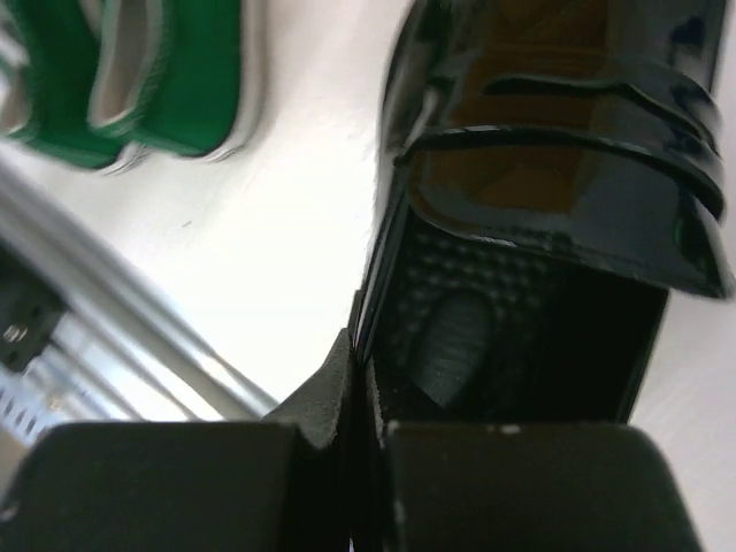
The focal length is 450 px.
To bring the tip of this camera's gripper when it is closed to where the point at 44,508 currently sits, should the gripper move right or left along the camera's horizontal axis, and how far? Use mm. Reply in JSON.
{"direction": "left", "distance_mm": 20}

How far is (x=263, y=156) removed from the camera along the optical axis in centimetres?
25.1

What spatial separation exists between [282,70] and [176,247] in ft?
0.40

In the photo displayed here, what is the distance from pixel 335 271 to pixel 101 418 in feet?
0.65

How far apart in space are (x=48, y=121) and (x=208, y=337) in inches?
5.51

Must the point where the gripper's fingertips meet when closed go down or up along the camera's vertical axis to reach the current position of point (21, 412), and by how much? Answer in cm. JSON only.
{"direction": "down", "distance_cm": 7.7}

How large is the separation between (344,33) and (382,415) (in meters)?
0.21

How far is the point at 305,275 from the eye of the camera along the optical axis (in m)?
0.26

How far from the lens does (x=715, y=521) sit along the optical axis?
0.725 feet

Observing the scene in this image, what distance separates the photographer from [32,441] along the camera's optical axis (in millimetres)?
323

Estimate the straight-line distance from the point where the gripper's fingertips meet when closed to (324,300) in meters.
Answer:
0.11

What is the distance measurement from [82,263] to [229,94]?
16.3 centimetres

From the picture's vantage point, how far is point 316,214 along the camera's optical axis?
249 mm

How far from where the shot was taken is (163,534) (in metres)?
0.03

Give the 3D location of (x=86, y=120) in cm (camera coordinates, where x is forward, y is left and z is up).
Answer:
(22.6, 14.2, 8.0)

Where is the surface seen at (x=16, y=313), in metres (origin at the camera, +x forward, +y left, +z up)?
(0.296, 0.232, -0.024)

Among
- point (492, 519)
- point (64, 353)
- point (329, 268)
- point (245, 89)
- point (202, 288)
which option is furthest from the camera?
point (64, 353)

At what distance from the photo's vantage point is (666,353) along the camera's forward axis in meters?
0.22

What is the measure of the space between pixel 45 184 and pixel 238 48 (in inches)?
6.82

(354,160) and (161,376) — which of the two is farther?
(161,376)

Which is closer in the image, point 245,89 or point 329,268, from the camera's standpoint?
point 245,89

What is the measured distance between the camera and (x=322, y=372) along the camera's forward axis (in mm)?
107

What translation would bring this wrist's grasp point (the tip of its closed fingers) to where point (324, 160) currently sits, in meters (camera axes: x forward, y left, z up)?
(0.094, 0.020, 0.084)

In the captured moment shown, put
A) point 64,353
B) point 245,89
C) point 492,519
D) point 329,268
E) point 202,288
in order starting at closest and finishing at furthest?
point 492,519
point 245,89
point 329,268
point 202,288
point 64,353

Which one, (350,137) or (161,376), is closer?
(350,137)

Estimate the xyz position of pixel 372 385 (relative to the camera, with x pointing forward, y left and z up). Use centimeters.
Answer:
(9.6, -0.1, -2.3)

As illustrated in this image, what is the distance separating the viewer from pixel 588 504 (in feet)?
0.10
